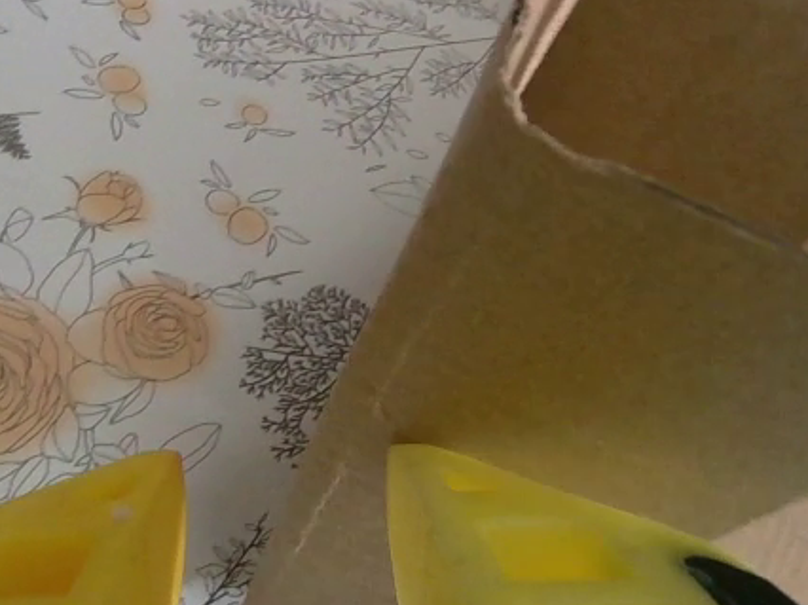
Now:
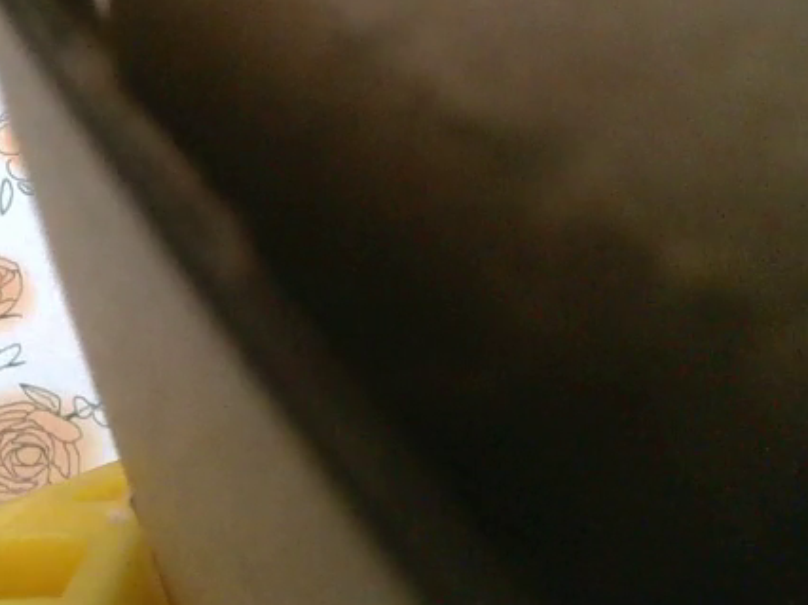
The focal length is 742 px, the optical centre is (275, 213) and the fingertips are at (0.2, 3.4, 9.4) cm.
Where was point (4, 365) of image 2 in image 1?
[138, 256]
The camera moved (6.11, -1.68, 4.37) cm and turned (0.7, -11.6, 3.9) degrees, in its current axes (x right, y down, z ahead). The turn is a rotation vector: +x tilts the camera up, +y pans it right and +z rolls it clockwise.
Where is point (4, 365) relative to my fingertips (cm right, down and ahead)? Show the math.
Same point in image 1: (138, 256)
Lens distortion: small
Corrected for the turn = (138, 256) rotated by (-0.7, 11.6, -3.9) degrees = (293, 268)
Parallax in x = 293 − 4 = 289 px
Pixels from centre = 293 − 275 = 18 px
Depth = (focal length × move right − pixels from centre × move ahead) ÷ parallax = (742 × 6.11 − 18 × 4.37) ÷ 289 = (4533.62 − 78.66) ÷ 289 = 4454.96 ÷ 289 = 15.4 cm
Right of the camera = (x − centre x) × depth ÷ focal length = (4 − 275) × 15.4 ÷ 742 = -5.6 cm
Down from the camera = (y − centre y) × depth ÷ focal length = (365 − 213) × 15.4 ÷ 742 = 3.2 cm
From the fingertips = (right, down, depth) − fingertips = (-5.6, 3.2, 15.4) − (0.2, 3.4, 9.4) = (-5.8, -0.2, 6.0) cm
Between the fingers? no
